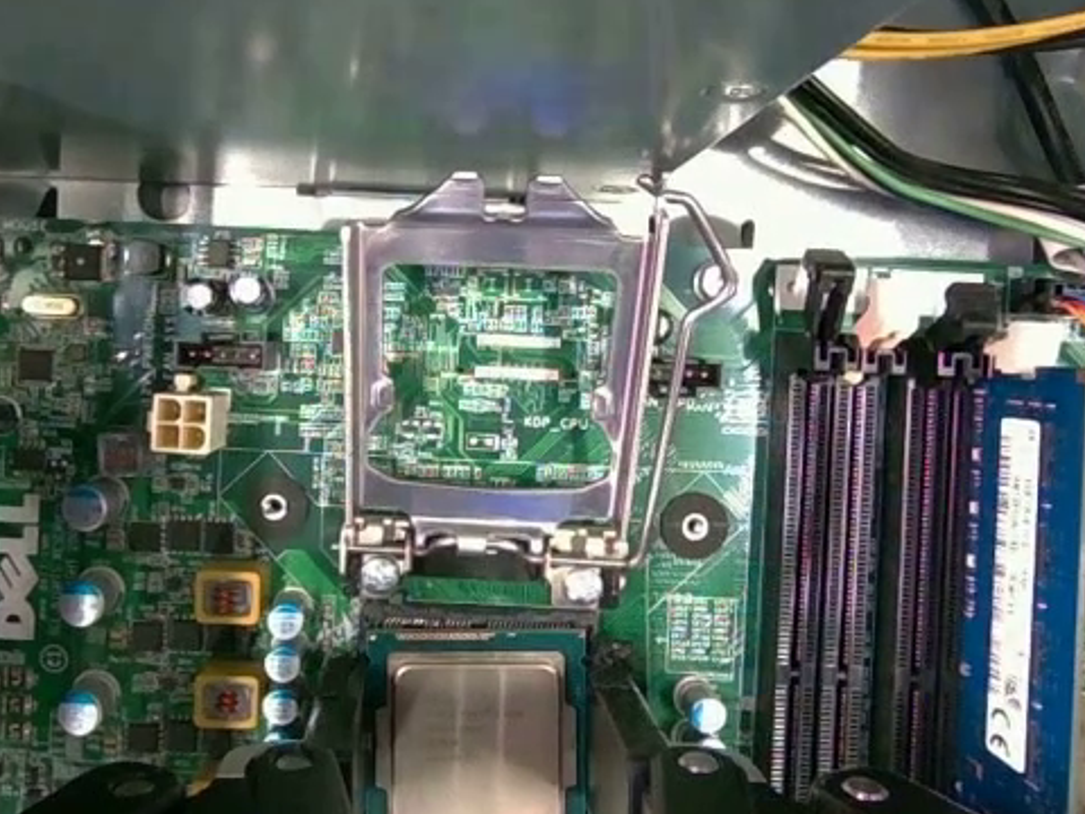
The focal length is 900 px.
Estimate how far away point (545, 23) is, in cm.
7.6
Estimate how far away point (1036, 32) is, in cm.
12.2
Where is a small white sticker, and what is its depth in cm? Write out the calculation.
Location: (1018, 500)
Edge pixels: (1006, 762), (1021, 419)
Span in pixels = sqrt((1021 - 1006)**2 + (762 - 419)**2) = 343 px
Actual span ~ 5.3 cm
Depth = focal length * actual span / span in pixels = 900 * 5.3 / 343 = 13.9 cm
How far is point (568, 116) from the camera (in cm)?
10.6
